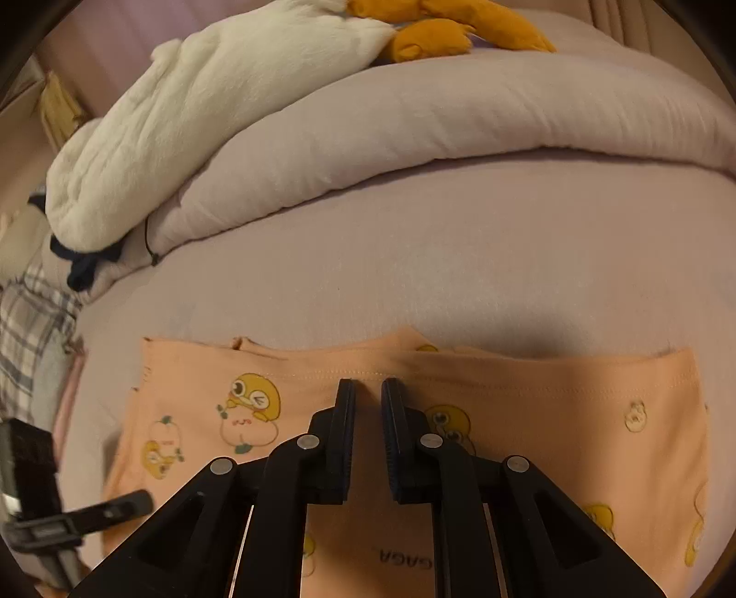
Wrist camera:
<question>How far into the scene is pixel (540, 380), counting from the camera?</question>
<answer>12.5 centimeters.</answer>
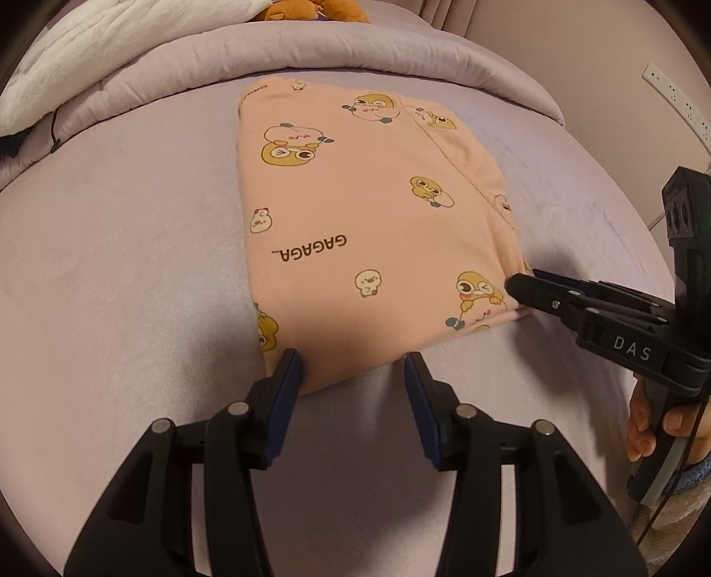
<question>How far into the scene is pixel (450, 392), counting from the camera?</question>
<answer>8.5 centimeters.</answer>
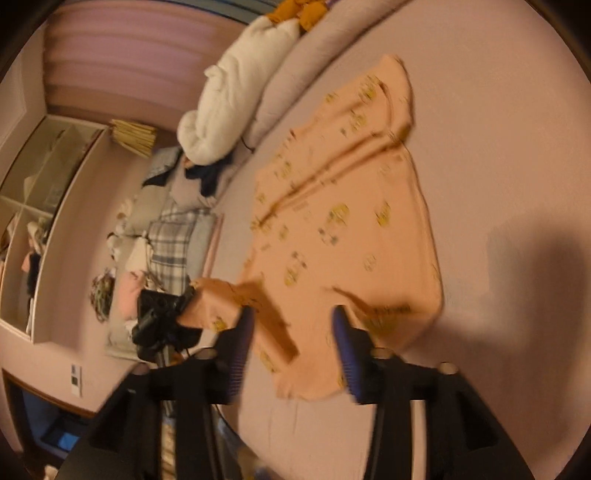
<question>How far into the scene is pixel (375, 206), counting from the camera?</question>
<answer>19.3 centimeters.</answer>
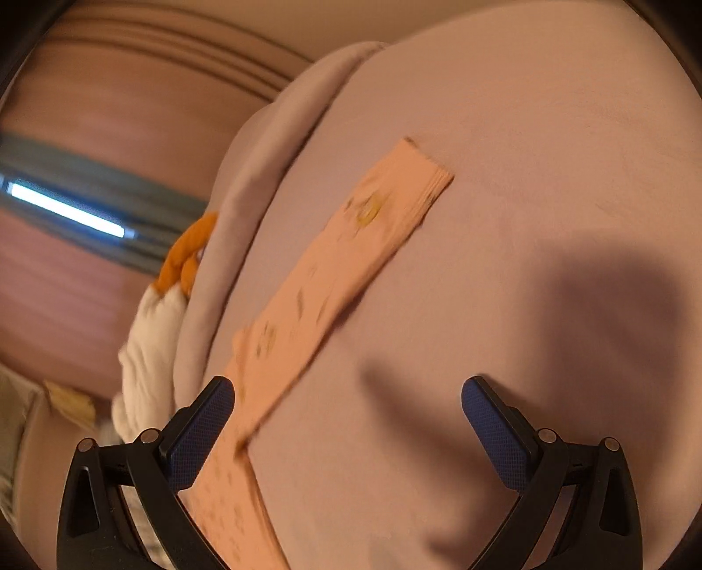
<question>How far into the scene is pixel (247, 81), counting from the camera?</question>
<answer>90.7 centimeters.</answer>
